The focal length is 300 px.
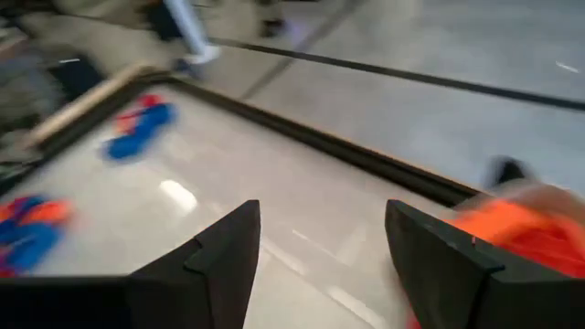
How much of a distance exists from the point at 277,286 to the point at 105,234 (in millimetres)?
272

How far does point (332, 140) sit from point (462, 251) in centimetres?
33.2

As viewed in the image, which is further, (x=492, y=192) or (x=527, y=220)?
(x=492, y=192)

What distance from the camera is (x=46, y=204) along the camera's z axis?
450 mm

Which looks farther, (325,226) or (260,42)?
(260,42)

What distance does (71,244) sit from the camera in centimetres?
41.8

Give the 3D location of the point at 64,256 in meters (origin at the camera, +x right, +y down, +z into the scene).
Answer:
(-0.313, 0.128, 0.407)

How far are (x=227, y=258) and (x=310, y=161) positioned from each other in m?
0.33

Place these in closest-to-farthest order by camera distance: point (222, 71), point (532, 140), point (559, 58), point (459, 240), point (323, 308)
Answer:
point (459, 240) → point (323, 308) → point (532, 140) → point (559, 58) → point (222, 71)

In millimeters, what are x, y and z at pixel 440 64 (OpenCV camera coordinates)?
(879, -583, 1728)

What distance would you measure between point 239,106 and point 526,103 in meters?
1.49

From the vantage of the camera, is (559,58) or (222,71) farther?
(222,71)

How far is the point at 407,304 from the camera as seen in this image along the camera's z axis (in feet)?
0.84

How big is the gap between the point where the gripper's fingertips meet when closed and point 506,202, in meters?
0.17

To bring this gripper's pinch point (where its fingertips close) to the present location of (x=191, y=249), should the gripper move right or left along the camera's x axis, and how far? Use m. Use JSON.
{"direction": "left", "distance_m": 0.033}

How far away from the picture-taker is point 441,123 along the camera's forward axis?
4.730 feet

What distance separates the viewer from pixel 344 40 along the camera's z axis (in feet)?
7.16

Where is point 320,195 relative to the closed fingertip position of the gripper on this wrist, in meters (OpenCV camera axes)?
(0.026, 0.019, 0.247)

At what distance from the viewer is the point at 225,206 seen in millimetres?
387

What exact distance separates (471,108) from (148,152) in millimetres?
1492

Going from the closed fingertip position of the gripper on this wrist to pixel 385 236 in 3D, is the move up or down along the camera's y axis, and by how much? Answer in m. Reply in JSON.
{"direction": "down", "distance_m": 0.055}

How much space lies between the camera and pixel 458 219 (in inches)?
8.13

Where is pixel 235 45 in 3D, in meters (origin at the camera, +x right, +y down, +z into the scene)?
(-0.489, -1.058, 2.643)

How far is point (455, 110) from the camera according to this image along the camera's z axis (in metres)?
1.47

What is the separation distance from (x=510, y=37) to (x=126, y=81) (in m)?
2.04

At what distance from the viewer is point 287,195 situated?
37.0 cm

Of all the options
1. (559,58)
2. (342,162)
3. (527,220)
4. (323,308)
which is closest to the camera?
(527,220)
